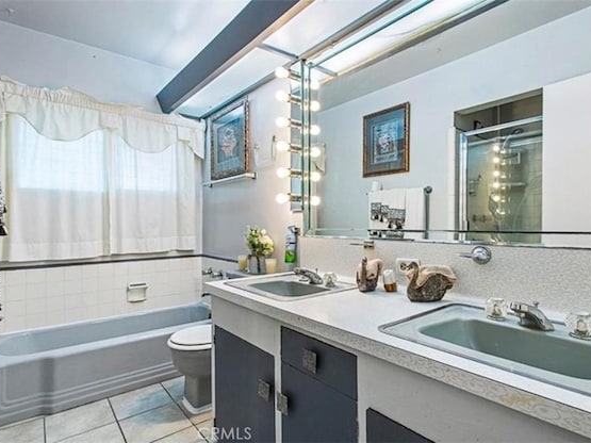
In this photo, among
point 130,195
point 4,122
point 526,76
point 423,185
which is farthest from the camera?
point 130,195

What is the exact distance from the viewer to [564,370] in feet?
2.91

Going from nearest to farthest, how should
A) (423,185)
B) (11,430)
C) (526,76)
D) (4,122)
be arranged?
(526,76) → (423,185) → (11,430) → (4,122)

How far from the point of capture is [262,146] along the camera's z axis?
8.46ft

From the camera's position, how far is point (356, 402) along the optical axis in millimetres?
964

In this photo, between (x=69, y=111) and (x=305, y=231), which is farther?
(x=69, y=111)

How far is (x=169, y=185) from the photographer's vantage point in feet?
10.4

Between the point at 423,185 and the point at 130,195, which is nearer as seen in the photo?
the point at 423,185

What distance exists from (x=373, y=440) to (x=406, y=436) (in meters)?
0.12

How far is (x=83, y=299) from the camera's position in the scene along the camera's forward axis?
276 centimetres

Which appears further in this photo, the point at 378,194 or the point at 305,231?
the point at 305,231

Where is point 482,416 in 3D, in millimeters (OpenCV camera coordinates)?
(395, 412, 694)

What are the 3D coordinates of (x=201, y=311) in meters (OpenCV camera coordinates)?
(-0.88, 0.85, 3.19)

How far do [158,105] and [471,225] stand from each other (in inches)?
114

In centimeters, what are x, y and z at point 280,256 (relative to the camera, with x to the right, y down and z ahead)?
(-10, 25, 239)

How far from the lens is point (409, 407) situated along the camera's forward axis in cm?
83

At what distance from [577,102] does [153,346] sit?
2.72 m

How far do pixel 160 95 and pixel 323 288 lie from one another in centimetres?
245

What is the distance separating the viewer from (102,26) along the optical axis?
8.12 ft

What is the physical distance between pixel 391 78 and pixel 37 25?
101 inches

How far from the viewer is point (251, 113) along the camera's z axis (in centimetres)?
271

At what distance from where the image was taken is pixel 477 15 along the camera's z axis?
142 cm

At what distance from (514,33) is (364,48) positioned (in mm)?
782
